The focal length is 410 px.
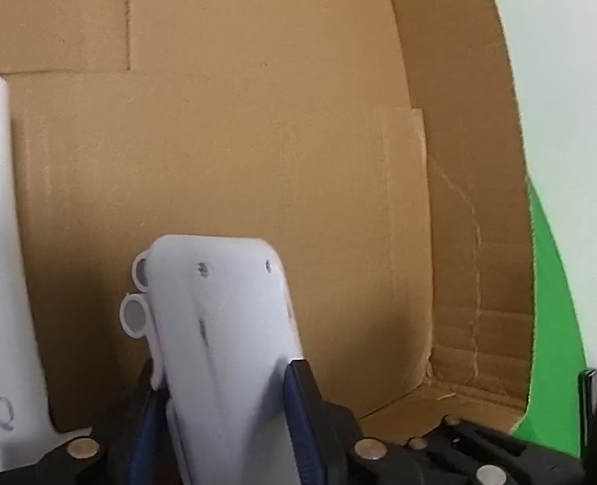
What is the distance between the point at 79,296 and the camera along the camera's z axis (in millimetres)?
109

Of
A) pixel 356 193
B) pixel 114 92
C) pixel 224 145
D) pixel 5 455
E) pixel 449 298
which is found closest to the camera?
pixel 5 455

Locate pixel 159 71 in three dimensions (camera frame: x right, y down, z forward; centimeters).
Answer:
(-4.4, -5.8, 12.4)

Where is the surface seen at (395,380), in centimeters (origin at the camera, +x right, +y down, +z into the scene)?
(5.3, 7.1, 20.6)

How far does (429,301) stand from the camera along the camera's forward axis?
22.1cm

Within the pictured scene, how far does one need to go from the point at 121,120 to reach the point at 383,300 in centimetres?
13.8

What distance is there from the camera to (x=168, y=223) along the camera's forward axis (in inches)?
4.95

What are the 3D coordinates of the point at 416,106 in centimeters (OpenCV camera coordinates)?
(6.9, -7.6, 21.9)

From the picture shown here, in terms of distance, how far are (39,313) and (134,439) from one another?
0.052m

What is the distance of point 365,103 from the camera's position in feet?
0.620

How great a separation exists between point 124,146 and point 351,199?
0.098 meters

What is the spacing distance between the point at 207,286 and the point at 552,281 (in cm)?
49.0

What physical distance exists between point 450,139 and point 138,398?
0.639 ft

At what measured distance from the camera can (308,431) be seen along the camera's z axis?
0.089m

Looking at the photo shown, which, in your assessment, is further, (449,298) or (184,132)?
(449,298)

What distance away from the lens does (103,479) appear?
6.6 cm

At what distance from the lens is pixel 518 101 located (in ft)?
0.589

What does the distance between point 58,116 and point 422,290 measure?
0.189 meters

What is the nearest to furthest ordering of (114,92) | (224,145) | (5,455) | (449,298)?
(5,455), (114,92), (224,145), (449,298)

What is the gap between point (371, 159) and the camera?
0.618 feet

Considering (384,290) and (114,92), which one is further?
(384,290)

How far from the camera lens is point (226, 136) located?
0.140 metres

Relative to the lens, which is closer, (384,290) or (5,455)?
(5,455)
